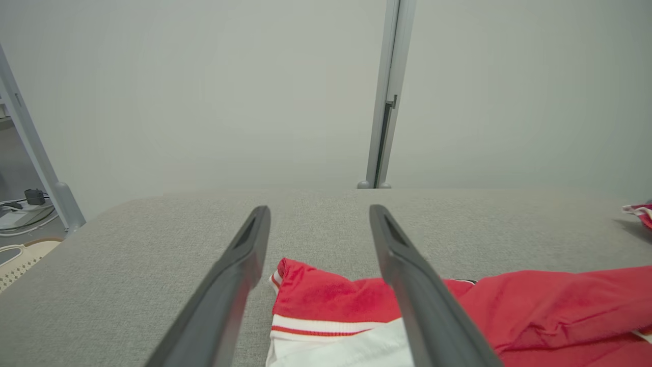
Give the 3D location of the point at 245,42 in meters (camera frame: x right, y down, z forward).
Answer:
(-0.201, -0.385, 0.616)

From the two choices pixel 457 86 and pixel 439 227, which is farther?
pixel 457 86

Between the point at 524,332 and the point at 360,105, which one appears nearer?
the point at 524,332

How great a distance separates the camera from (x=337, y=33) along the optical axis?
2.018 feet

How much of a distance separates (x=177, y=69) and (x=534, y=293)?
2.708ft

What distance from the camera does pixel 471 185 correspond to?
824 millimetres

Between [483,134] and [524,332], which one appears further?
[483,134]

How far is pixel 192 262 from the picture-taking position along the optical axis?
0.29m

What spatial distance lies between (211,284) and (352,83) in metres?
0.70

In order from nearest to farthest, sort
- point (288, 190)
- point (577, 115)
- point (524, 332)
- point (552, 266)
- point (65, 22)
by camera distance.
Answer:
point (524, 332), point (552, 266), point (288, 190), point (65, 22), point (577, 115)

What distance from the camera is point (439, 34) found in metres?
0.61

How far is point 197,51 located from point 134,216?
460mm

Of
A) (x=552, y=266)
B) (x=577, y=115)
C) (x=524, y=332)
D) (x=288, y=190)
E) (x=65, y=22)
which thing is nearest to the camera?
(x=524, y=332)

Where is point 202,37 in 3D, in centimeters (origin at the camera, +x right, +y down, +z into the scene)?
(-30.5, -39.2, 60.5)

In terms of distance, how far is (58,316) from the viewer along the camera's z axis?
22.8 centimetres

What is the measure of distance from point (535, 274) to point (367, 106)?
1.885ft

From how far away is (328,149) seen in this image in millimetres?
762

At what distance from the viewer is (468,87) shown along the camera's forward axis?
0.67 metres

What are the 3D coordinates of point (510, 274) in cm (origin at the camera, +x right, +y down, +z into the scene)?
(18.8, 8.1, 24.7)

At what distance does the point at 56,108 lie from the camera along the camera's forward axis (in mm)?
658

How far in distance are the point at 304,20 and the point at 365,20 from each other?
0.489 ft

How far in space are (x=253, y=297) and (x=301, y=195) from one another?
0.23 meters

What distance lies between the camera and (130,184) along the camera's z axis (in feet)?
2.57
